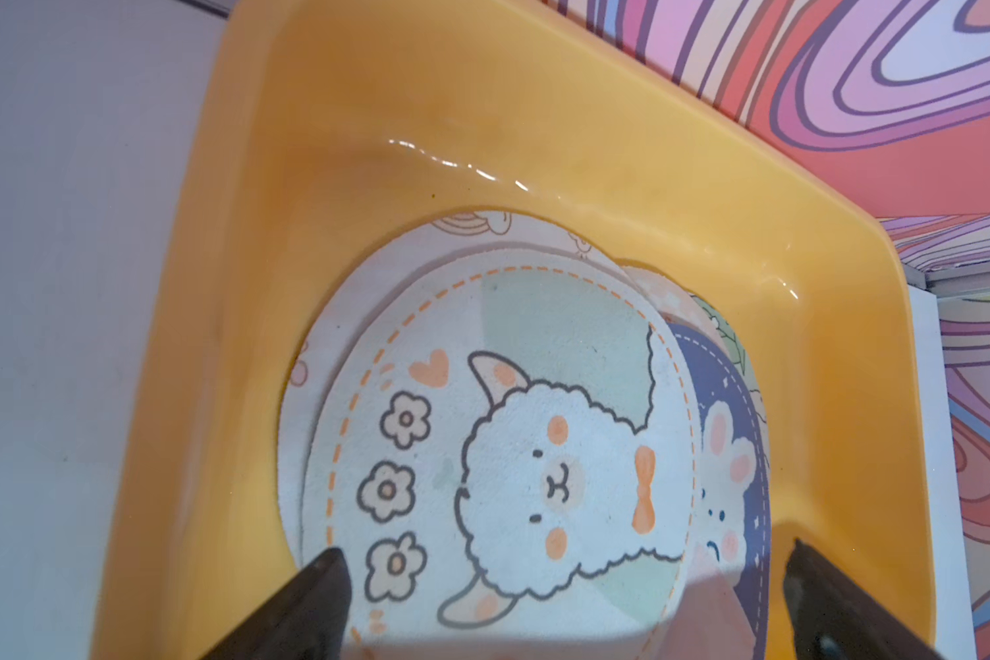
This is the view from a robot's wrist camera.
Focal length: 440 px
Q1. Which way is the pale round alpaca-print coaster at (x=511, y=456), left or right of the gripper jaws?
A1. Left

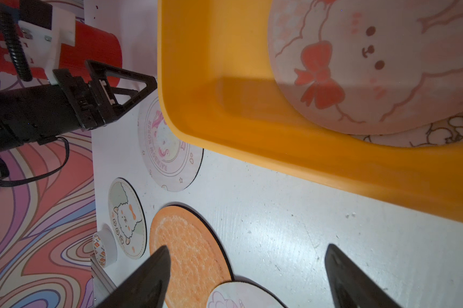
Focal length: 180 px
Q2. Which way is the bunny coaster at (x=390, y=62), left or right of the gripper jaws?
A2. Right

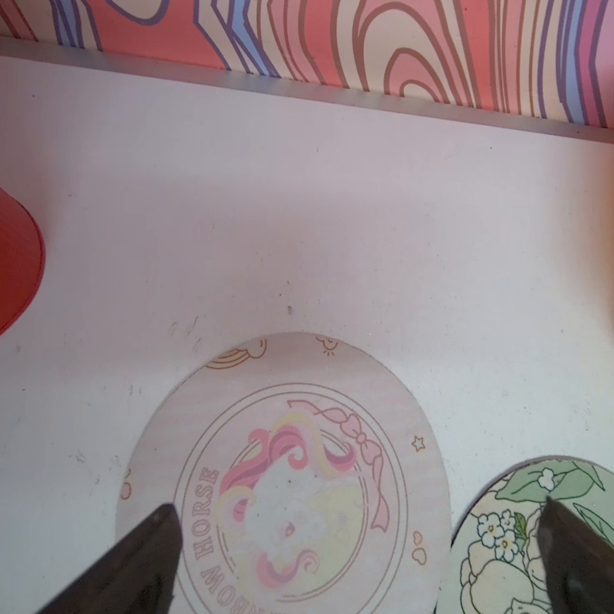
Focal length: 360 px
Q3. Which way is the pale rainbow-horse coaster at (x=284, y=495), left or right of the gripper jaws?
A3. Left

